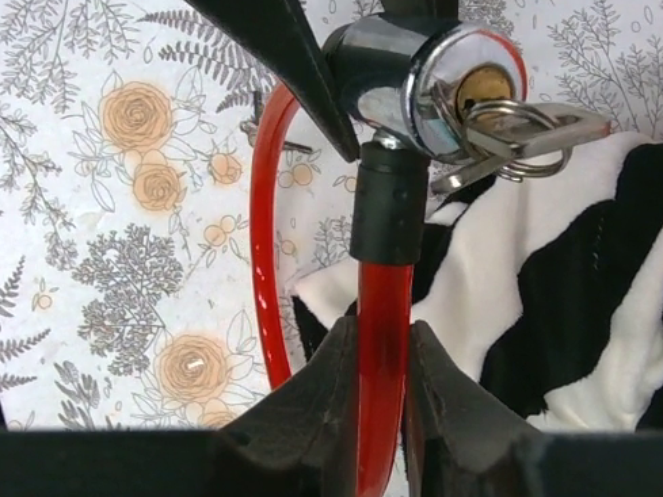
Measured from the camera, point column 27, row 29 is 34.6 centimeters away.
Relative to the camera, point column 223, row 397 sits at a depth of 34.4 centimeters.
Point column 391, row 221 is at a depth of 12.3 centimeters.
The distance separating point column 143, row 187 and point column 391, row 221 is roughly 25.3 centimeters.
The z-distance from the camera to point column 477, row 324 is 26.8 centimeters.
Point column 143, row 187 appears at a camera distance of 34.5 centimeters.
The straight-line distance between point column 477, row 324 and point column 2, row 348 is 26.5 centimeters.
